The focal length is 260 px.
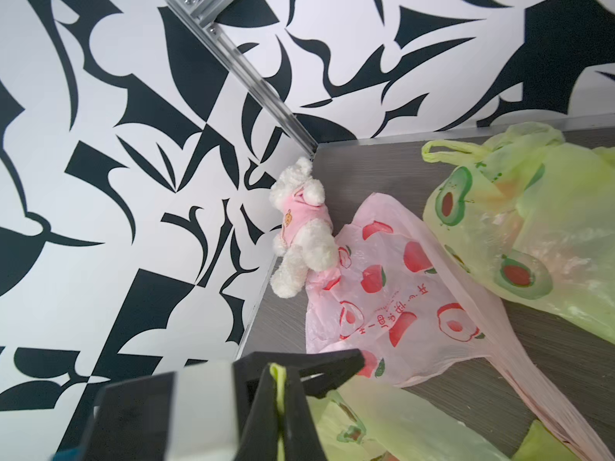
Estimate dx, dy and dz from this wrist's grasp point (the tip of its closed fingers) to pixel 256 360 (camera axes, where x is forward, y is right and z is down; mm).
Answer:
(77, -28, 30)

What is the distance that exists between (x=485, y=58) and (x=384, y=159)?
0.766 ft

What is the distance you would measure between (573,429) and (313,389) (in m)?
0.337

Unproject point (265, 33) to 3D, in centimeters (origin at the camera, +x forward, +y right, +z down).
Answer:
(50.2, -8.4, -35.9)

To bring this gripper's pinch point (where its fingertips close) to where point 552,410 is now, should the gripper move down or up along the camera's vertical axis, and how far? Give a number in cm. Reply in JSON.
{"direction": "down", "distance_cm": 14.2}

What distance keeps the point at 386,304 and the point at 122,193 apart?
0.513 meters

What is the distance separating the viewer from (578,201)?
23.6 centimetres

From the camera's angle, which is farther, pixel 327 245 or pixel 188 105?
pixel 188 105

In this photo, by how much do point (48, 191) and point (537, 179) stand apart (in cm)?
64.5

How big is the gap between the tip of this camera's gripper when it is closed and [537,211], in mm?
274

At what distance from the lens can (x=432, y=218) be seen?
0.358 metres

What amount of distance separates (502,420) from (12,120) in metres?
0.778

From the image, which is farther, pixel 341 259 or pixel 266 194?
pixel 266 194

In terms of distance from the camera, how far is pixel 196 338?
62.1cm

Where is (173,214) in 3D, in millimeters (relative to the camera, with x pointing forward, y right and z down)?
(537, -291, -33)

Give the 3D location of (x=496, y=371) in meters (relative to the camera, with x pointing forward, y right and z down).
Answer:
(0.366, 0.253, 0.178)

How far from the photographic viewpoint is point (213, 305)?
642 millimetres

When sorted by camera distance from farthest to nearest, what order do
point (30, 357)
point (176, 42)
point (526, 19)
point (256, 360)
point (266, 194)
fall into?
point (266, 194) → point (176, 42) → point (30, 357) → point (526, 19) → point (256, 360)

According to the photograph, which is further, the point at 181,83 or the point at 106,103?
the point at 181,83

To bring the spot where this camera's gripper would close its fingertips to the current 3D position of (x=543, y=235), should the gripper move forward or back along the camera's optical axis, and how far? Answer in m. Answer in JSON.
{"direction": "forward", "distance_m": 0.151}

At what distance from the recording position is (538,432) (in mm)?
324

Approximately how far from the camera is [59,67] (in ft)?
1.239

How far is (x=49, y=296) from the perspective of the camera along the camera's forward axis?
40.3 centimetres

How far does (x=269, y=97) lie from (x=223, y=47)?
143 millimetres

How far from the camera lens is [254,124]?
65.5 cm

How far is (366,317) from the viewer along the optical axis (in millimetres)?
452

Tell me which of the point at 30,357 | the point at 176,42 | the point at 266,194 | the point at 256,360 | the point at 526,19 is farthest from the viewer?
the point at 266,194
